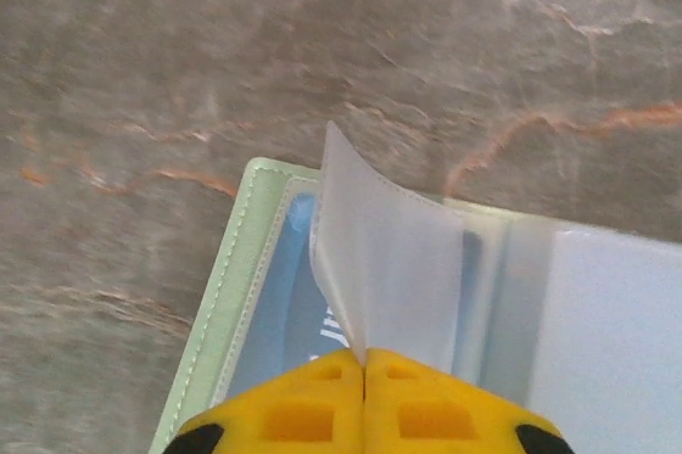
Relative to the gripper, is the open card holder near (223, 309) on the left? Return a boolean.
true
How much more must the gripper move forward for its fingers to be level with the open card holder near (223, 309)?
4.1 centimeters
